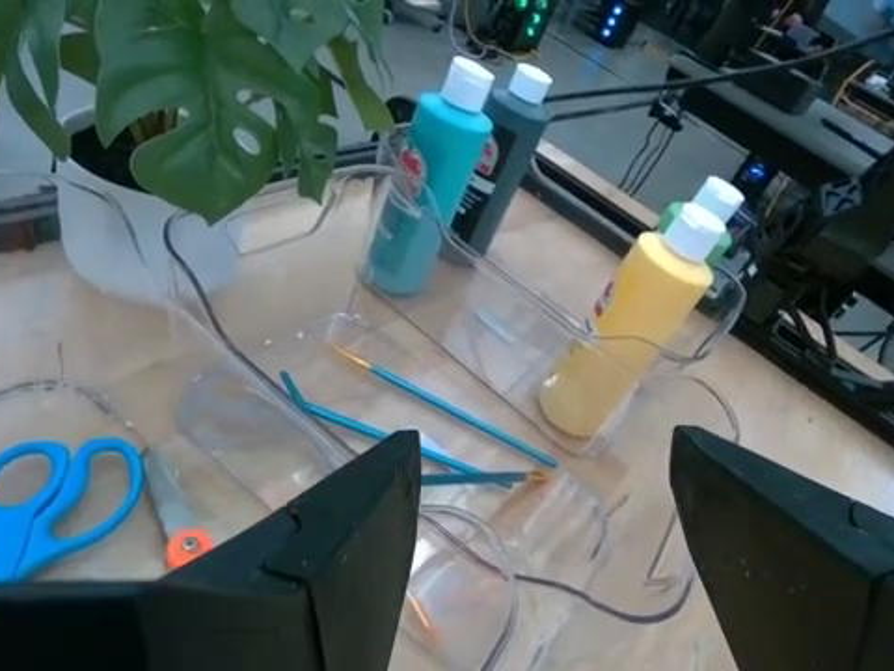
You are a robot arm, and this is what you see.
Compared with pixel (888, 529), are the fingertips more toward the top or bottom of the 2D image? top
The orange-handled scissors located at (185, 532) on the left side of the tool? yes
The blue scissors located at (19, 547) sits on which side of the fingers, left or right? left
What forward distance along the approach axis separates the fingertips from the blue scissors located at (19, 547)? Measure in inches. 3.4 inches
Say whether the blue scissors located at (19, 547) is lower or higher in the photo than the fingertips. lower
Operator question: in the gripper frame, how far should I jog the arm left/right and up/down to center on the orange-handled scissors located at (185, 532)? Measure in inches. 5.6 inches left and 4.4 inches down
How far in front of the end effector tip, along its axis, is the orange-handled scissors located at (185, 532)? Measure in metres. 0.121 metres
